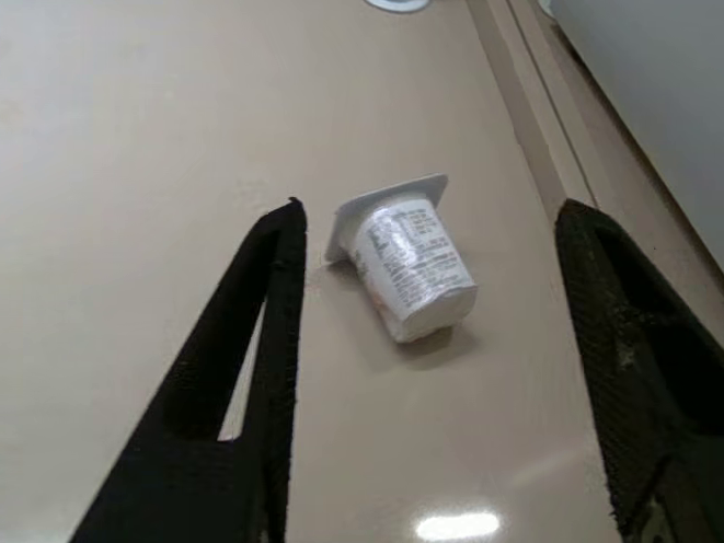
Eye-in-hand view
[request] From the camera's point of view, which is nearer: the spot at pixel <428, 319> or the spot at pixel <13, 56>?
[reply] the spot at pixel <428, 319>
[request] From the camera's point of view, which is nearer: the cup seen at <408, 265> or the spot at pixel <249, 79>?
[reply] the cup seen at <408, 265>
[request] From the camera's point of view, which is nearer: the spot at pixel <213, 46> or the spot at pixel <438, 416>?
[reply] the spot at pixel <438, 416>
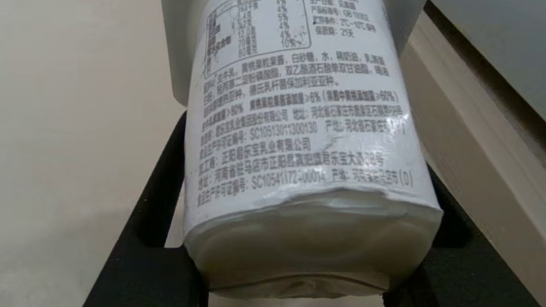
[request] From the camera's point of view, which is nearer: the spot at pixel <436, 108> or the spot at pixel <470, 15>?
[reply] the spot at pixel <436, 108>
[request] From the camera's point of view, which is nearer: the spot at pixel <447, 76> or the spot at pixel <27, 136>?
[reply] the spot at pixel <27, 136>
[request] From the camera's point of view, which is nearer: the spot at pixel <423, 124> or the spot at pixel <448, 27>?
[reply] the spot at pixel <423, 124>
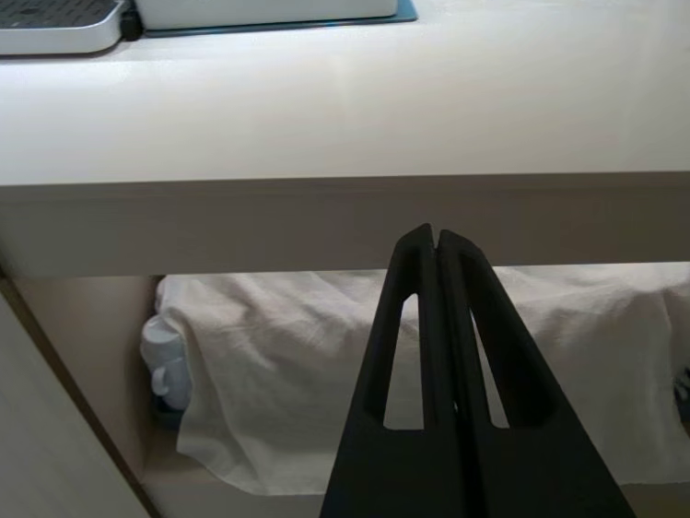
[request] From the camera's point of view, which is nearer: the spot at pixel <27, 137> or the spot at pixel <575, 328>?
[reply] the spot at pixel <27, 137>
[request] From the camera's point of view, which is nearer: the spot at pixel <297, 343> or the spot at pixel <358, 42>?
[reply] the spot at pixel <358, 42>
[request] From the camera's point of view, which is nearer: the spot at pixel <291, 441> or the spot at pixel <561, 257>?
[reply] the spot at pixel <561, 257>
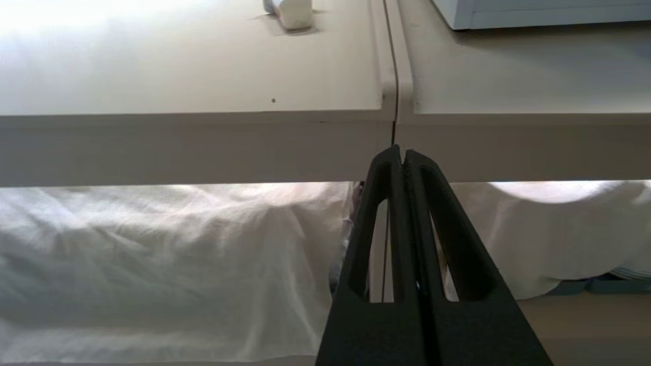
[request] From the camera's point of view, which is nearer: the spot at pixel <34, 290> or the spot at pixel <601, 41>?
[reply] the spot at pixel <601, 41>
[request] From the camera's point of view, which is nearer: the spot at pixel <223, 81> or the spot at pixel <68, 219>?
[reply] the spot at pixel <223, 81>
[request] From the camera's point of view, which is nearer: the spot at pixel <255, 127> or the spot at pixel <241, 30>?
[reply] the spot at pixel <255, 127>
